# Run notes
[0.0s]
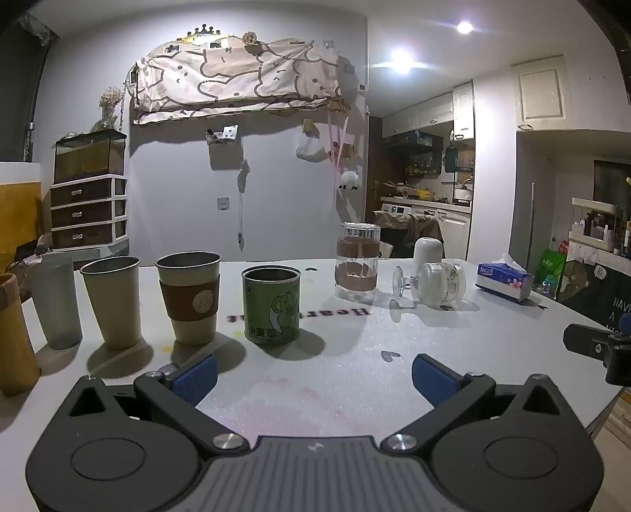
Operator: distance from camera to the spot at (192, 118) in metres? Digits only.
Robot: 1.04
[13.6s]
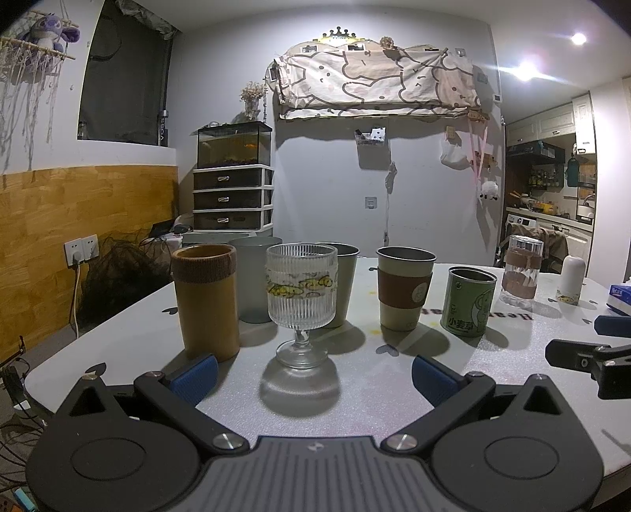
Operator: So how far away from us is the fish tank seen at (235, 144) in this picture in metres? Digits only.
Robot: 1.13
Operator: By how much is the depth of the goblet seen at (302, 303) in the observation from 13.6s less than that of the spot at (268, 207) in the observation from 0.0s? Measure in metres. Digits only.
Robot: 1.00
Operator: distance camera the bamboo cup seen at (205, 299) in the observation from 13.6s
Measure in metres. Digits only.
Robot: 0.28
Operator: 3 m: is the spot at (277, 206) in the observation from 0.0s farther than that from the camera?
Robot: No.
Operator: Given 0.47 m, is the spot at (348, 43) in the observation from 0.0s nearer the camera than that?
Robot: No.
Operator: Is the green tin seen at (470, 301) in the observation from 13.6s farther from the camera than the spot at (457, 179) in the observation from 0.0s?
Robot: No.
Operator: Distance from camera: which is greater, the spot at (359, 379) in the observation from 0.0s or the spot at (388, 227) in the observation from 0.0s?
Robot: spot at (388, 227) in the observation from 0.0s
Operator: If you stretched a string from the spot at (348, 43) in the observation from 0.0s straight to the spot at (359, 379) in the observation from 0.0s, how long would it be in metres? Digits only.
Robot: 1.53
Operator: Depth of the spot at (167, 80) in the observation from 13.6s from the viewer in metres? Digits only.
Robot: 1.21
